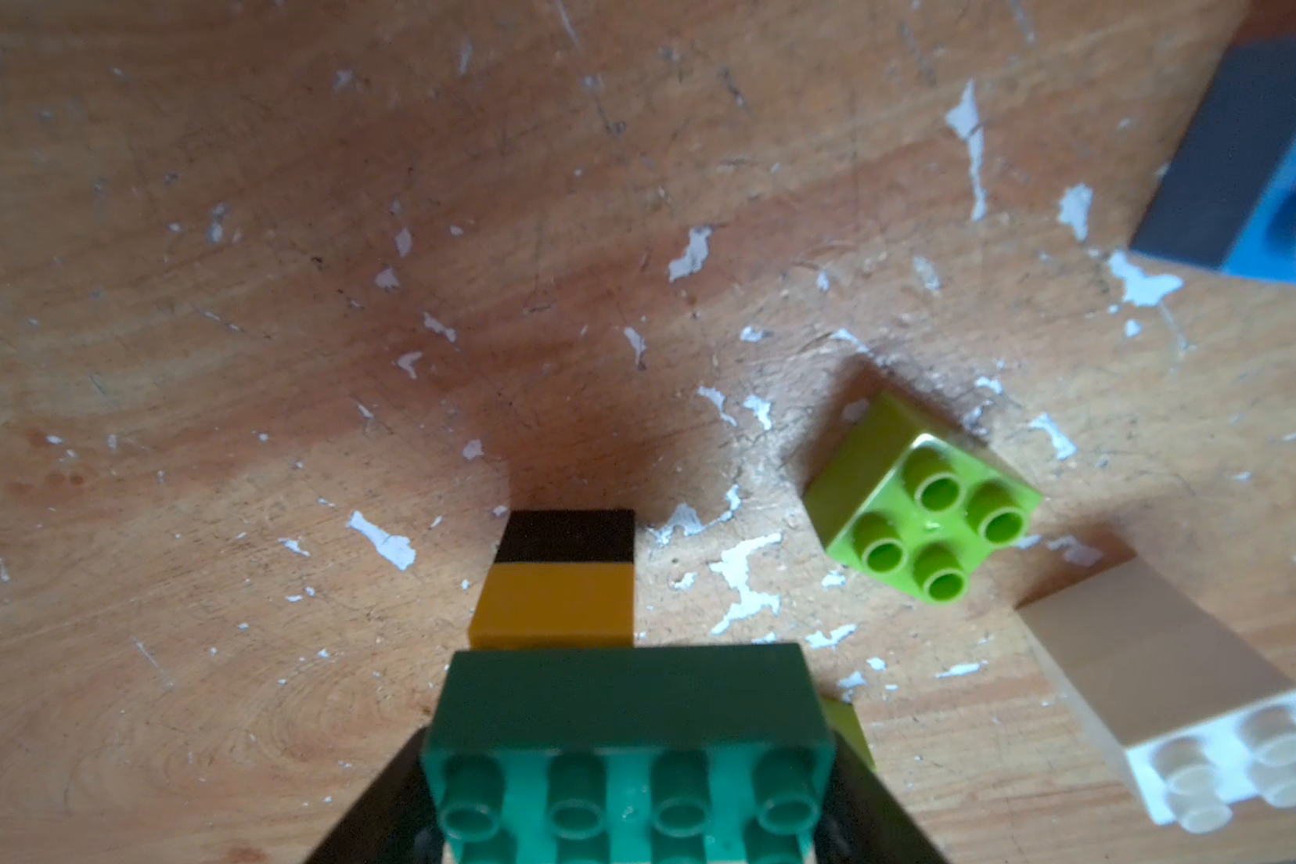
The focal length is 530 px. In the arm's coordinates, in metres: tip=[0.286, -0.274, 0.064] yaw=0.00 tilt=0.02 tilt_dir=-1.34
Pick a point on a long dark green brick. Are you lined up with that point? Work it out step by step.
Long dark green brick: at (622, 714)
Going straight down, the gripper lands at: (623, 752)
Offset right in the picture ≈ 0.000 m
Offset up in the picture ≈ 0.015 m
Picture right, in the arm's axes = (cos(yaw), sin(yaw)) = (cos(0.00), sin(0.00)) = (1.000, 0.000)
Picture up, in the arm's axes = (-sin(yaw), cos(yaw)) = (0.000, 1.000)
Move = offset right × picture right + offset up × picture up = 0.000 × (1.000, 0.000) + 0.015 × (0.000, 1.000) = (0.000, 0.015) m
New position = tip + move = (0.286, -0.274) + (0.000, 0.015) = (0.286, -0.259) m
Length of the move = √(0.000² + 0.015²) = 0.015 m
Lined up (within 0.02 m)? 0.015 < 0.02, so yes
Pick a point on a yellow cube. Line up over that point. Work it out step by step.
Yellow cube: at (553, 605)
Going straight down, the gripper lands at: (623, 752)
Offset right in the picture ≈ -0.014 m
Offset up in the picture ≈ 0.014 m
Picture right, in the arm's axes = (cos(yaw), sin(yaw)) = (cos(0.00), sin(0.00)) = (1.000, 0.000)
Picture up, in the arm's axes = (-sin(yaw), cos(yaw)) = (0.000, 1.000)
Move = offset right × picture right + offset up × picture up = -0.014 × (1.000, 0.000) + 0.014 × (0.000, 1.000) = (-0.014, 0.014) m
New position = tip + move = (0.286, -0.274) + (-0.014, 0.014) = (0.272, -0.260) m
Length of the move = √((-0.014)² + 0.014²) = 0.01980 m
Lined up before moving (within 0.02 m)? 0.01980 < 0.02, so yes
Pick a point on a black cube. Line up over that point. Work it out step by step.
Black cube: at (565, 537)
Going straight down, the gripper lands at: (623, 752)
Offset right in the picture ≈ -0.013 m
Offset up in the picture ≈ 0.016 m
Picture right, in the arm's axes = (cos(yaw), sin(yaw)) = (cos(0.00), sin(0.00)) = (1.000, 0.000)
Picture up, in the arm's axes = (-sin(yaw), cos(yaw)) = (0.000, 1.000)
Move = offset right × picture right + offset up × picture up = -0.013 × (1.000, 0.000) + 0.016 × (0.000, 1.000) = (-0.013, 0.016) m
New position = tip + move = (0.286, -0.274) + (-0.013, 0.016) = (0.273, -0.258) m
Length of the move = √((-0.013)² + 0.016²) = 0.021 m
Lined up before moving (within 0.02 m)? 0.021 ≥ 0.02, so no
